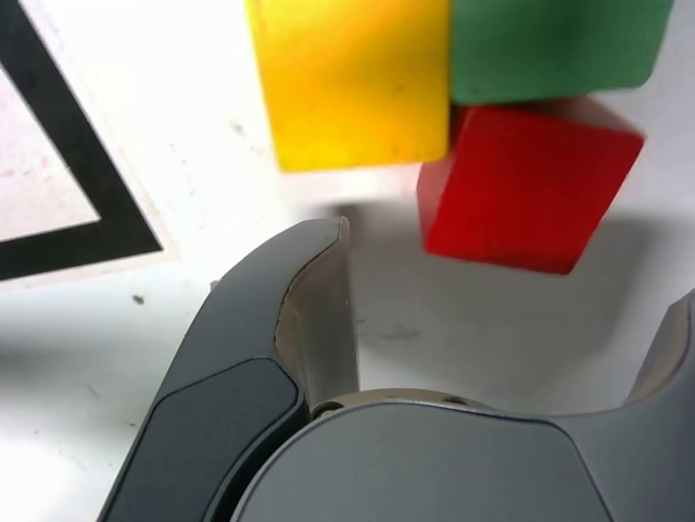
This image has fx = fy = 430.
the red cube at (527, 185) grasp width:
1.5 inches
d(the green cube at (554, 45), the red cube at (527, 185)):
1.1 inches
